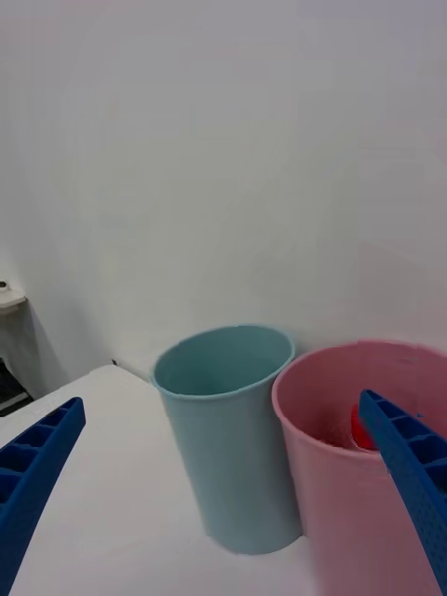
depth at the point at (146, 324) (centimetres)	76
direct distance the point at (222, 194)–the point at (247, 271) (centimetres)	11
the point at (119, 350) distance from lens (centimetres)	93
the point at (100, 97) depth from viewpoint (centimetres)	60
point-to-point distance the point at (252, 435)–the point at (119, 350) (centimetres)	64
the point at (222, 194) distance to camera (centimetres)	47
